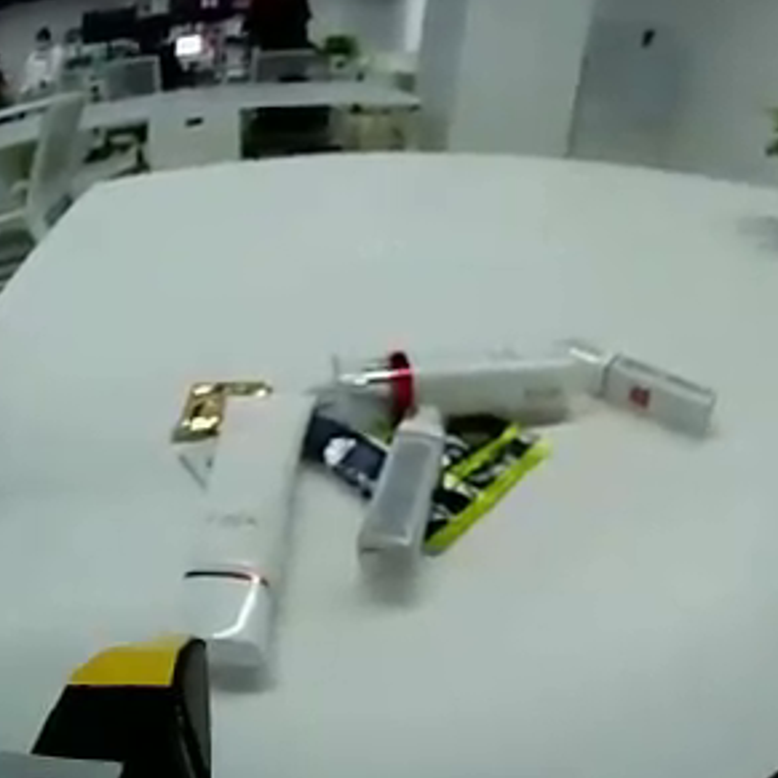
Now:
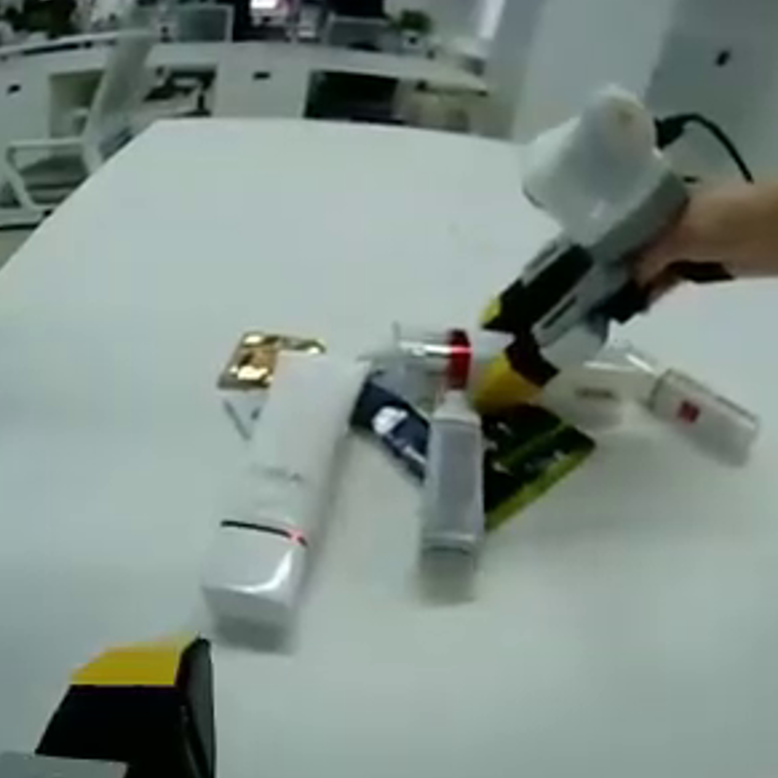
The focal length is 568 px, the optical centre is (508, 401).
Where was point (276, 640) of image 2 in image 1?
[254, 680]
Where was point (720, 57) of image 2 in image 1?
[645, 37]
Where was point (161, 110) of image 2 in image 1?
[100, 172]
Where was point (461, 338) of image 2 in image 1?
[401, 360]
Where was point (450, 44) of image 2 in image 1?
[378, 62]
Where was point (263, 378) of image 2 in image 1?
[214, 426]
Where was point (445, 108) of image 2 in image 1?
[380, 127]
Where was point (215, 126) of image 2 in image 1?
[150, 182]
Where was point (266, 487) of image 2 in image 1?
[224, 534]
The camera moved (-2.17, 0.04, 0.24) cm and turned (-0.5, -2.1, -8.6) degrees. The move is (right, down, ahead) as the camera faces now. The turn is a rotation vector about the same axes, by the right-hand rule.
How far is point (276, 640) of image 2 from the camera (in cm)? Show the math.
Match in image 1: (254, 680)
Lens distortion: too large to triangulate
Estimated depth ≈ 21.2 cm
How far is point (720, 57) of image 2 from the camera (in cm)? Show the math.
Match in image 1: (645, 37)
Lens distortion: too large to triangulate
Estimated depth ≈ 269.8 cm
